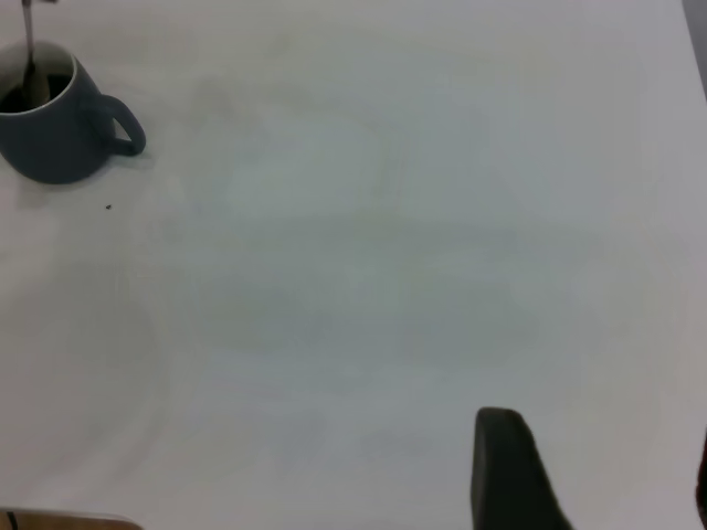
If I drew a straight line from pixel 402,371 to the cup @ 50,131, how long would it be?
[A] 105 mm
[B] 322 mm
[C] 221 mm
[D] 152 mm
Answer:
B
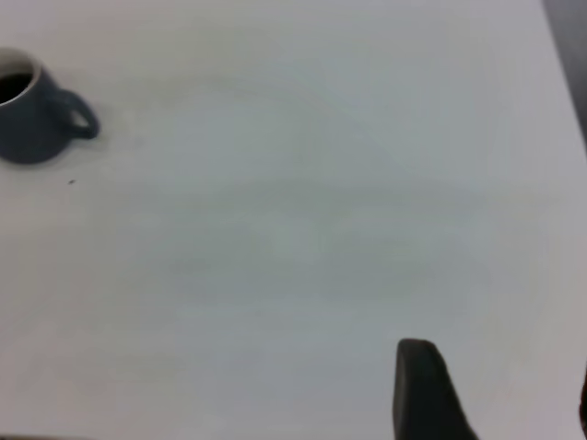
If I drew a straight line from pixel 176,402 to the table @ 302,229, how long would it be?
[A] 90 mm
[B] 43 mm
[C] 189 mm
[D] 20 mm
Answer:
C
